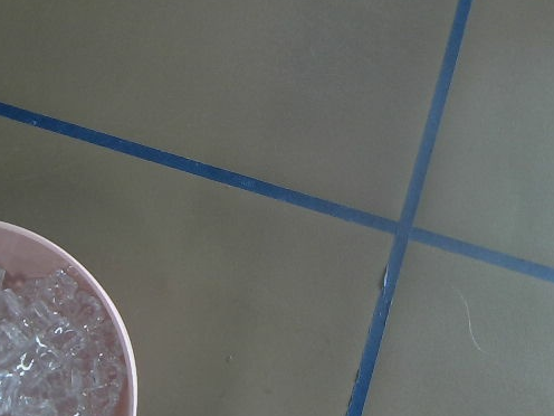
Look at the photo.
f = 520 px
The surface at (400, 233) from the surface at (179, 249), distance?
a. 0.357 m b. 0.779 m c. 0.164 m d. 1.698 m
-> c
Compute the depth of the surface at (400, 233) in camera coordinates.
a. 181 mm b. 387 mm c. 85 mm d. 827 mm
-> b
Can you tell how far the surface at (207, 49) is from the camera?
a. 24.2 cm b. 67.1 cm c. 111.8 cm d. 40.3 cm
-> d
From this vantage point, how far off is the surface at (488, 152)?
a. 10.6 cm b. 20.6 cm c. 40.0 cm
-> c
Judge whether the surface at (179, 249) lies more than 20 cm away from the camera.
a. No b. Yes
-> b
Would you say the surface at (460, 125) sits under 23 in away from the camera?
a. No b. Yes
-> b
